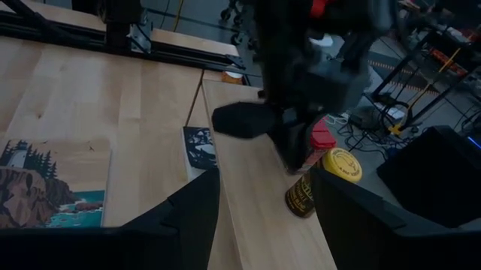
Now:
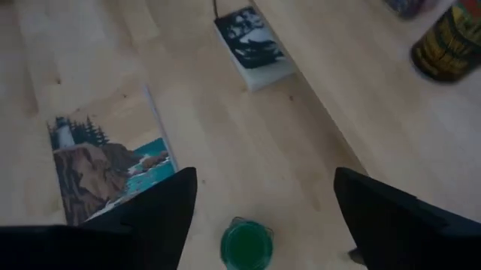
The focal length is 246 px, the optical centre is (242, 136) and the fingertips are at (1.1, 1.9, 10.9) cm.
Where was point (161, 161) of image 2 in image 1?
[94, 209]
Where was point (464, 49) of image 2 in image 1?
[304, 198]
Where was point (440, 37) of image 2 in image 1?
[296, 189]
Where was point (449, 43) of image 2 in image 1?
[298, 193]
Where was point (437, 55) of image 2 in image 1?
[294, 197]
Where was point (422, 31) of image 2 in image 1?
[295, 184]
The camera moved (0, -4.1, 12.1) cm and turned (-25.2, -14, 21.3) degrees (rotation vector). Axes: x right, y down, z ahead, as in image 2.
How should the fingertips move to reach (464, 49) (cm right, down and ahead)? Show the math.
Match in image 1: (304, 198)
Lens distortion: small
Without the rotation = (304, 198) rotated by (25.2, 14, -21.3) degrees = (374, 48)
Shift in x = 374 − 464 = -90 px
Pixels from centre = 374 − 242 = 132 px
Depth = (focal length × move right − pixels from centre × move ahead) / shift = (246 × 0 − 132 × 12.1) / (-90) = (0 − 1597.2) / (-90) = -1597.2 / (-90) = 17.7 cm
Right of the camera ≈ 16.2 cm
Down from the camera ≈ -6.3 cm
Offset = (right, down, depth) − fingertips = (16.2, -6.3, 17.7) − (1.1, 1.9, 10.9) = (15.1, -8.2, 6.8) cm
Between the fingers? no
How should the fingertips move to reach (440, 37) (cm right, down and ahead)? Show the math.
Match in image 1: (296, 189)
Lens distortion: small
Without the rotation = (296, 189) rotated by (25.2, 14, -21.3) degrees = (362, 42)
Shift in x = 362 − 440 = -78 px
Pixels from centre = 362 − 242 = 120 px
Depth = (focal length × move right − pixels from centre × move ahead) / shift = (246 × 0 − 120 × 12.1) / (-78) = (0 − 1452) / (-78) = -1452 / (-78) = 18.6 cm
Right of the camera = (x − centre x) × depth / focal length = (440 − 242) × 18.6 / 246 = 15.0 cm
Down from the camera = (y − centre y) × depth / focal length = (37 − 136) × 18.6 / 246 = -7.5 cm
Offset = (right, down, depth) − fingertips = (15.0, -7.5, 18.6) − (1.1, 1.9, 10.9) = (13.9, -9.4, 7.7) cm
Between the fingers? no
